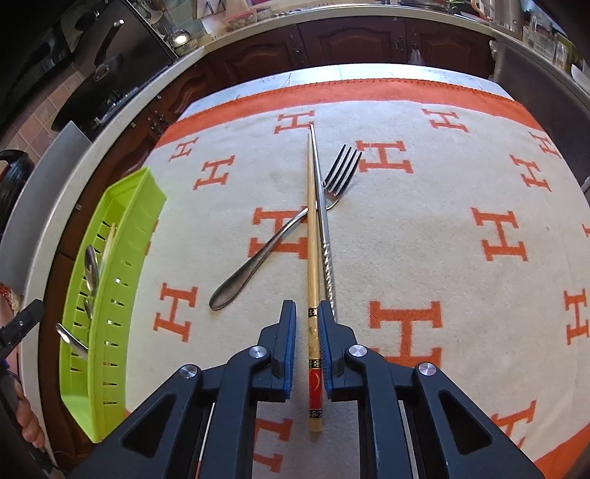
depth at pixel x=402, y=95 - 8.6 in
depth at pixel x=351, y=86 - 9.8 in
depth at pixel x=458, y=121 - 7.1 in
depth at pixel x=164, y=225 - 8.3 in
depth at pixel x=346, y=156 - 7.2 in
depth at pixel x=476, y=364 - 3.8 in
